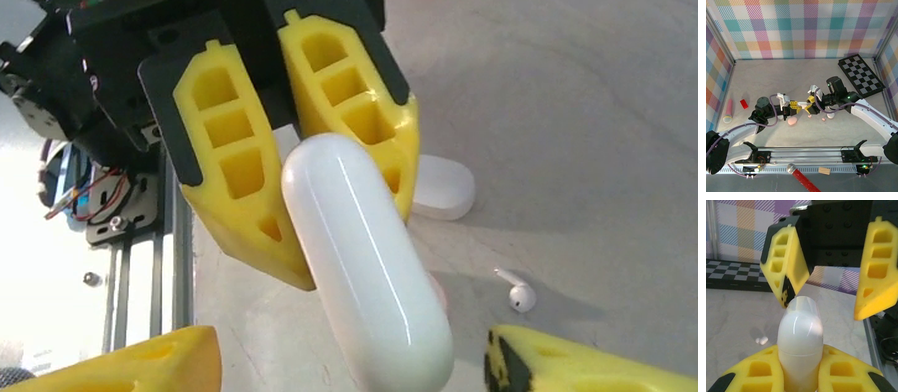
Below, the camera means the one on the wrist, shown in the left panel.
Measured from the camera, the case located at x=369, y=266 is 0.09 metres away.
